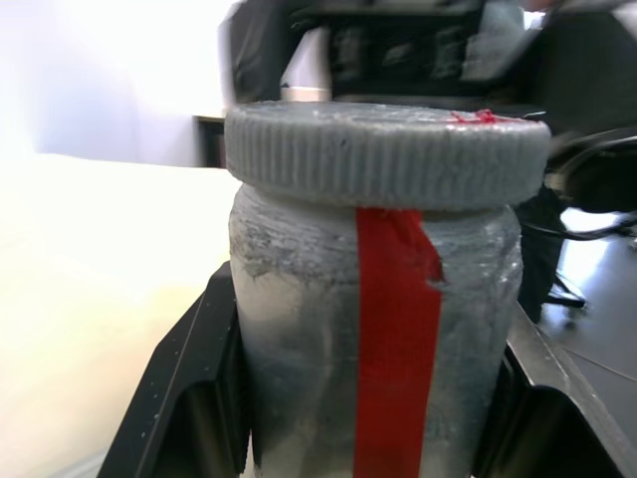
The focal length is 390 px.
### Can you tell me whether the surface at (462, 389) or the surface at (443, 70) is closer to the camera? Answer in a sentence.
From the camera's viewpoint, the closer of the surface at (462, 389) and the surface at (443, 70) is the surface at (462, 389).

### If I'm looking through this camera, how far away is the surface at (324, 437)? Answer in a sentence.
The range from the camera to the surface at (324, 437) is 0.061 metres.

### When you look at this photo, can you tell me which of the two, the surface at (616, 186) or the surface at (269, 382), is positioned farther away from the camera that took it? Answer in a sentence.
Of the surface at (616, 186) and the surface at (269, 382), the more distant from the viewpoint is the surface at (616, 186).

